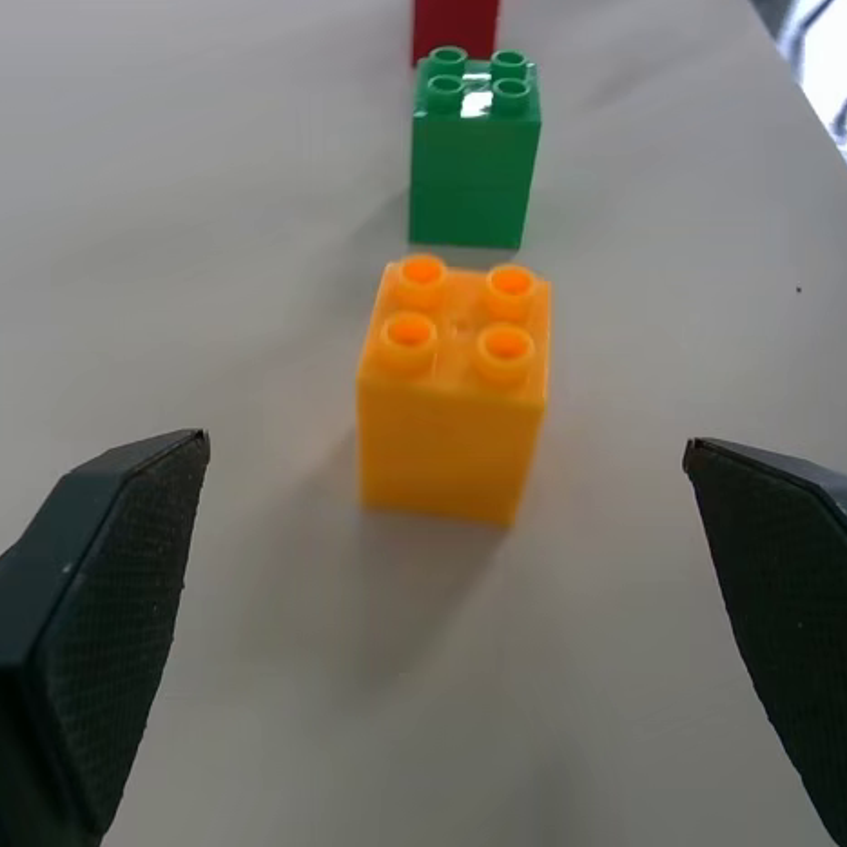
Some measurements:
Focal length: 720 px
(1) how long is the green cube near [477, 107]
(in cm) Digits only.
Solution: 5.5
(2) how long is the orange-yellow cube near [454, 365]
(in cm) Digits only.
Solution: 5.4
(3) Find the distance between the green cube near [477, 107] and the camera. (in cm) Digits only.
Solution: 20.5
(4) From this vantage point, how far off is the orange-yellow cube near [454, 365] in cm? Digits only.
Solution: 13.9
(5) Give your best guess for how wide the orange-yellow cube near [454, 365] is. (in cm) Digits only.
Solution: 3.6
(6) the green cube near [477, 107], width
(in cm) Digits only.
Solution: 3.6
